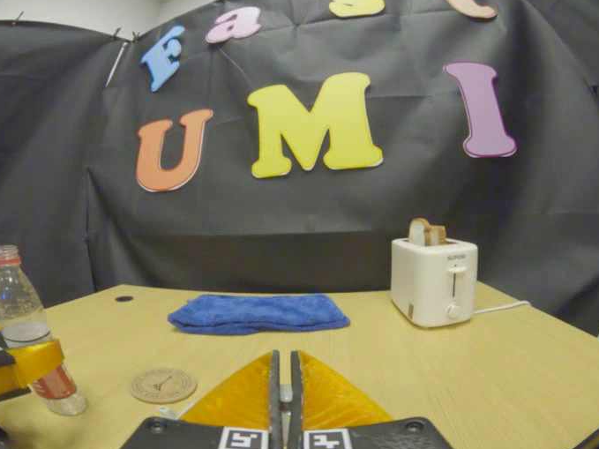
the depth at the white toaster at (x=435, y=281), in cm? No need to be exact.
43 cm.
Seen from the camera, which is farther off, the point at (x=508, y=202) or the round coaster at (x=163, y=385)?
The point at (x=508, y=202).
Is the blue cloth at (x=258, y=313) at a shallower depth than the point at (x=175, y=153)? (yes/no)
Yes.
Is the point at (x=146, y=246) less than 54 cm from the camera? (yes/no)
No.
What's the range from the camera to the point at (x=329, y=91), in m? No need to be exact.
0.72 m.
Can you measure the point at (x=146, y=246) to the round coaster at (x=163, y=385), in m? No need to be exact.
0.71 m.
